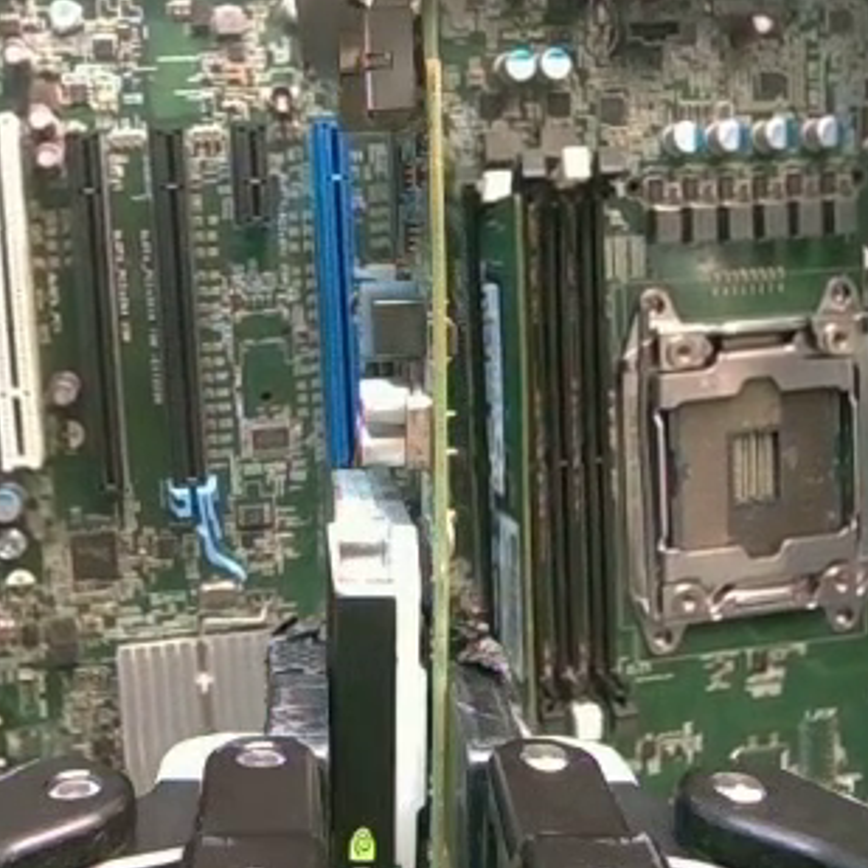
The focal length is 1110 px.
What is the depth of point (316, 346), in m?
0.291
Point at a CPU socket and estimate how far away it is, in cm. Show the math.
Location: (745, 417)
Edges: (741, 321), (759, 613)
Apparent size = √((759 - 741)² + (613 - 321)²) = 293 px
True size ≈ 8.3 cm
Depth = focal length · true size / apparent size = 1110 · 8.3 / 293 = 31.4 cm
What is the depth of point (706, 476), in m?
0.307
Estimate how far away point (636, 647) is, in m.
0.311
